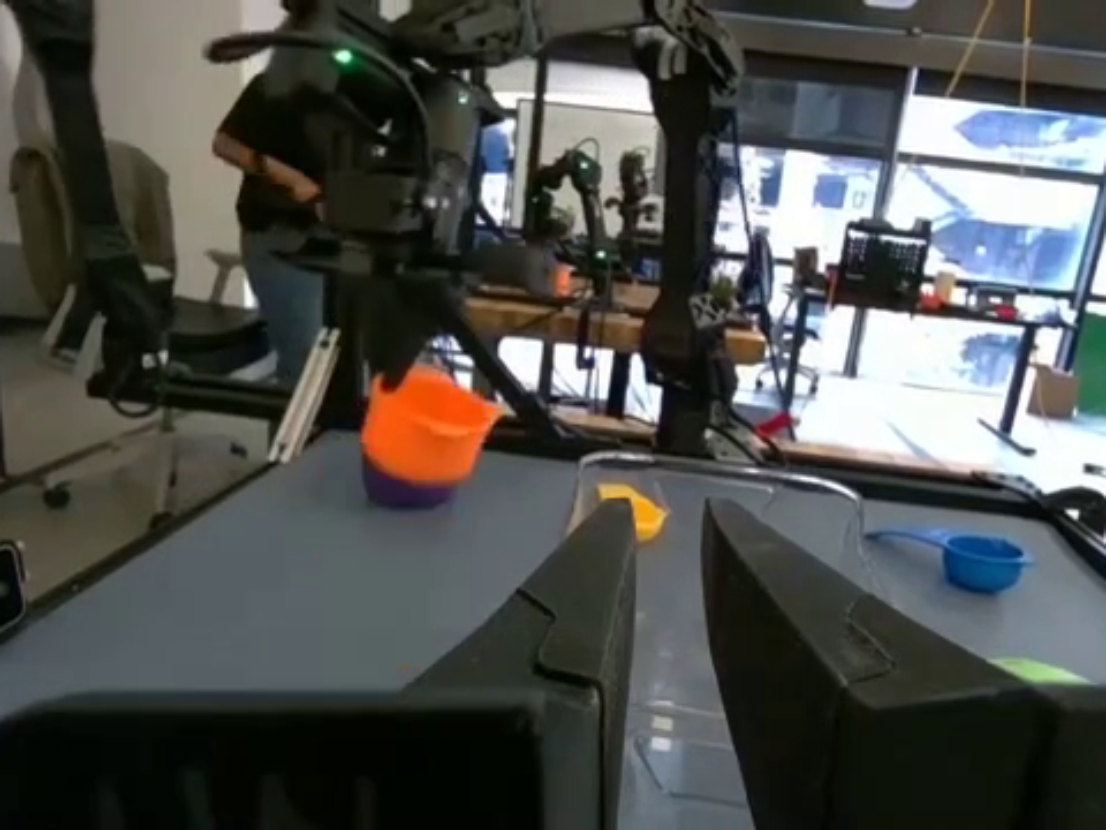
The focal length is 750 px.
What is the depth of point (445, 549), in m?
0.526
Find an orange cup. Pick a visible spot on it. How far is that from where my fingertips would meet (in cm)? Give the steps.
Where the fingertips would meet: at (685, 545), depth ≈ 10.9 cm
Orange cup: at (436, 446), depth ≈ 55.5 cm
Forward = object depth - fingertip depth = 55.5 - 10.9 = 44.6 cm
Right of the fingertips ≈ -14.0 cm
Down from the fingertips ≈ 0.3 cm
Total distance = √(forward² + right² + down²) = √(44.6² + (-14.0)² + 0.3²) = 46.7 cm
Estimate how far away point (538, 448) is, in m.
0.746
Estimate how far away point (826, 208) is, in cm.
408.6
